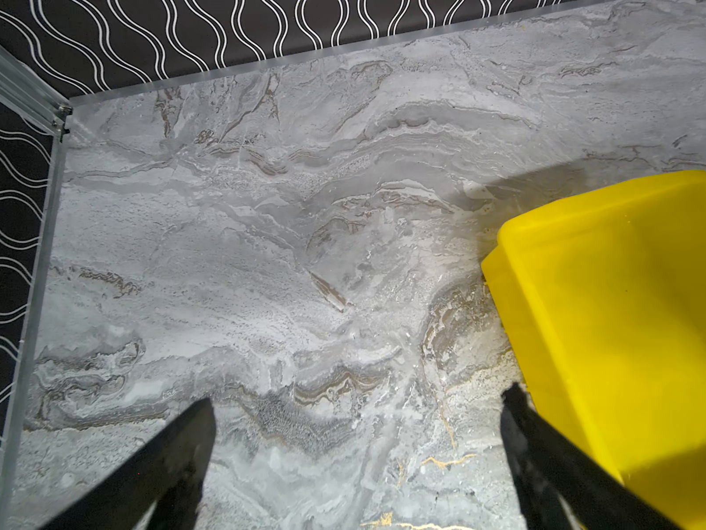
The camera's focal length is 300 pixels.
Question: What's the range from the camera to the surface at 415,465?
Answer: Approximately 25.1 centimeters.

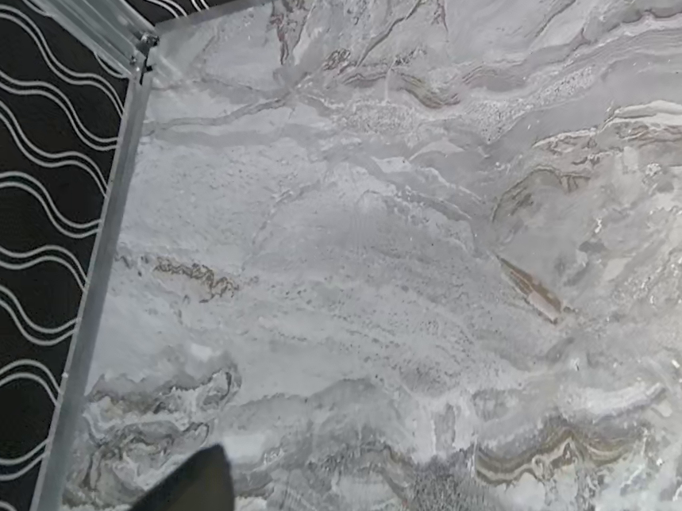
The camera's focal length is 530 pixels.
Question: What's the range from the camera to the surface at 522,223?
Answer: Approximately 31.4 centimeters.

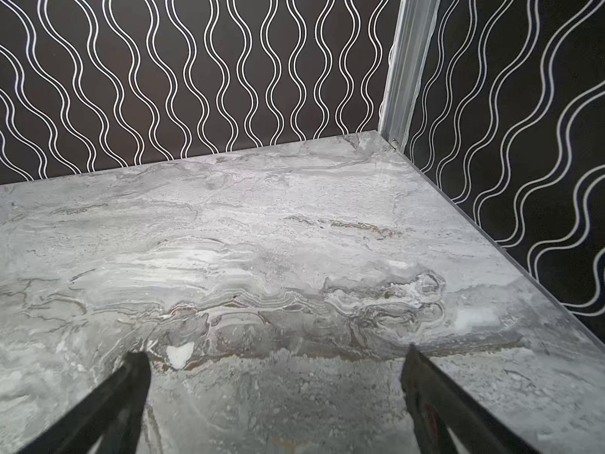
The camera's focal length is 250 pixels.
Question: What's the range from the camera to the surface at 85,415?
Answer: Approximately 6.1 centimeters.

